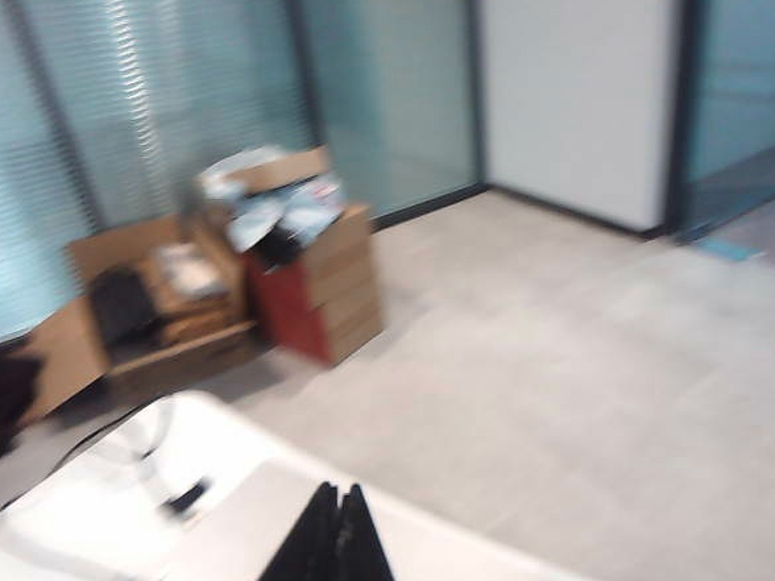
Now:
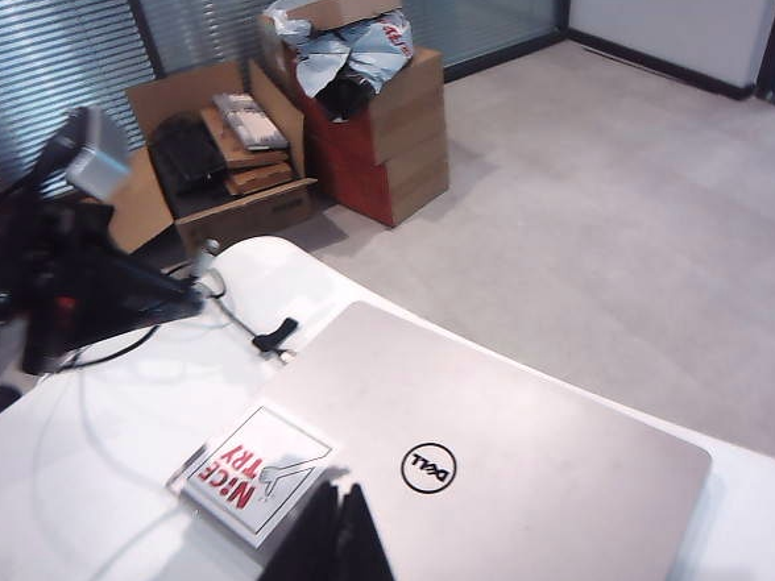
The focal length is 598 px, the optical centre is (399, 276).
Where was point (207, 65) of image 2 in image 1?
[148, 220]
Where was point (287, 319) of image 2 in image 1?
[198, 482]
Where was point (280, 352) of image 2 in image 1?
[185, 518]
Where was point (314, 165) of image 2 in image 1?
[252, 310]
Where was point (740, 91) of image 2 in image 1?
[643, 234]
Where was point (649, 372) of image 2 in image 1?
[588, 510]
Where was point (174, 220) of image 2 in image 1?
[108, 369]
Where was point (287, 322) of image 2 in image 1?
[196, 486]
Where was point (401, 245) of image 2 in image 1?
[339, 386]
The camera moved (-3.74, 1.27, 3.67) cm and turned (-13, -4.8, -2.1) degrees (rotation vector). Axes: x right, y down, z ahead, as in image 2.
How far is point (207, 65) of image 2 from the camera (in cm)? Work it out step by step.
In image 1: (148, 220)
Lens distortion: small
Without the rotation = (148, 220) rotated by (13, 4.8, 2.1) degrees = (199, 73)
Disparity in x = 199 - 207 = -8 px, too small to triangulate
Depth by eye ≈ 212.4 cm
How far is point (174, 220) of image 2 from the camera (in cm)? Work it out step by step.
In image 1: (108, 369)
Lens distortion: small
Without the rotation = (108, 369) rotated by (13, 4.8, 2.1) degrees = (169, 222)
Disparity in x = 169 - 174 = -5 px, too small to triangulate
Depth by eye ≈ 175.1 cm
